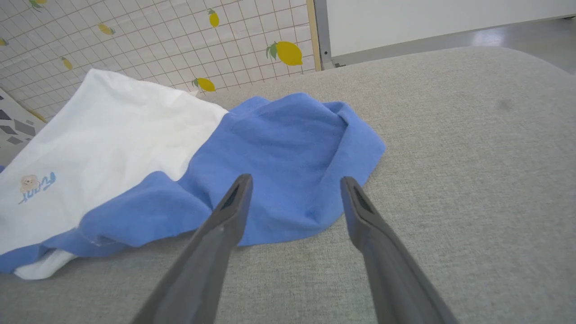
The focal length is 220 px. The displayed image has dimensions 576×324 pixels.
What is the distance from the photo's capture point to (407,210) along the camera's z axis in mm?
155

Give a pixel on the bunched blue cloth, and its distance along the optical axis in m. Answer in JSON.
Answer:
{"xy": [288, 134], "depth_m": 0.191}

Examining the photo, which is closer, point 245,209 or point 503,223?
point 245,209

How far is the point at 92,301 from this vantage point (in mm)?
150

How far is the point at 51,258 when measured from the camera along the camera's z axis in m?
0.17

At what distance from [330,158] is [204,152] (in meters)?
0.11

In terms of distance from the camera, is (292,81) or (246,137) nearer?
(246,137)

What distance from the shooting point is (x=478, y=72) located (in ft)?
0.81

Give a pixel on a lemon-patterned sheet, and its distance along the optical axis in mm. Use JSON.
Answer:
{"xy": [180, 35], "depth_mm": 716}

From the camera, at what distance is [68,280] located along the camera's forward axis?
165 mm

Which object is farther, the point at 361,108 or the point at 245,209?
the point at 361,108

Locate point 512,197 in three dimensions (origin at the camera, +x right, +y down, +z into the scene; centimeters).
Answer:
(15.4, 2.5, 14.6)

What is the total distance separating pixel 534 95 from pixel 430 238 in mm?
206

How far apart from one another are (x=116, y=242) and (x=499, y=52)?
1.520ft

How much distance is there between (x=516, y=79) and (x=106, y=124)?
1.541ft

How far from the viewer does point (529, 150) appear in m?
0.17

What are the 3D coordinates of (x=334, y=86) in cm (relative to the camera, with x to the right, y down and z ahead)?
(5.8, -9.2, 27.7)

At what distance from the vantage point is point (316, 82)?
0.30 meters

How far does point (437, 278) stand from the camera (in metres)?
0.13
